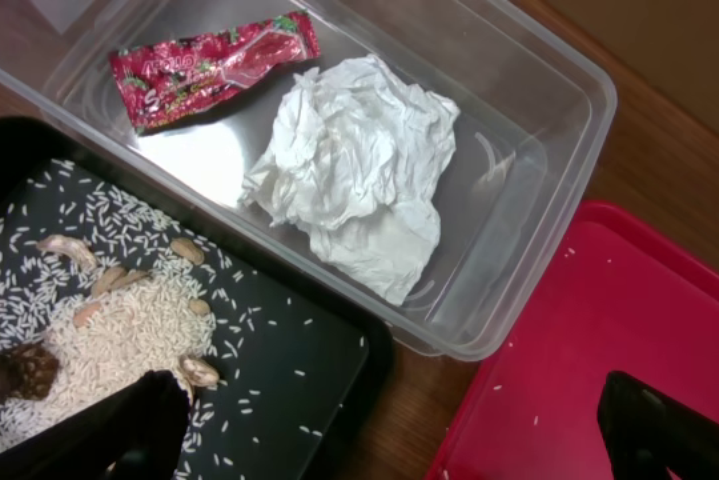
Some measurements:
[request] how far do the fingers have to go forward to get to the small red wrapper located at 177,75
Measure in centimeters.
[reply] 23.7 centimetres
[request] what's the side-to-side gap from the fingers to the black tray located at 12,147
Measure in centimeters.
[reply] left: 22.7 centimetres
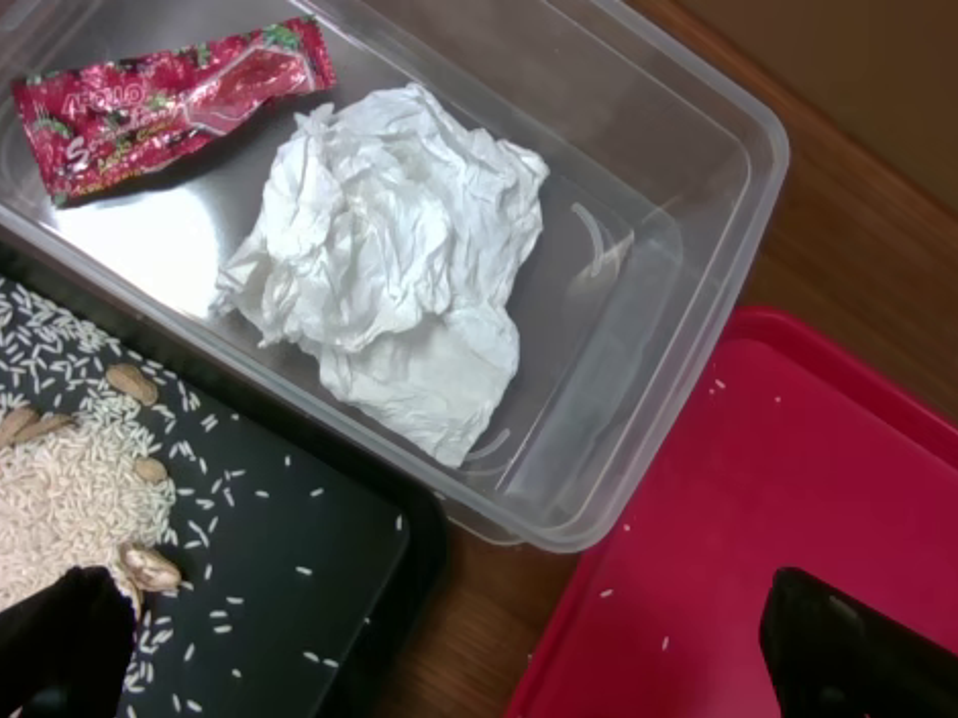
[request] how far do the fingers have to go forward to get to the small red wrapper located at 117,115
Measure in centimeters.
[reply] 23.7 centimetres
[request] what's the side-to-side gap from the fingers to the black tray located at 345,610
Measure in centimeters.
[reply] left: 4.4 centimetres
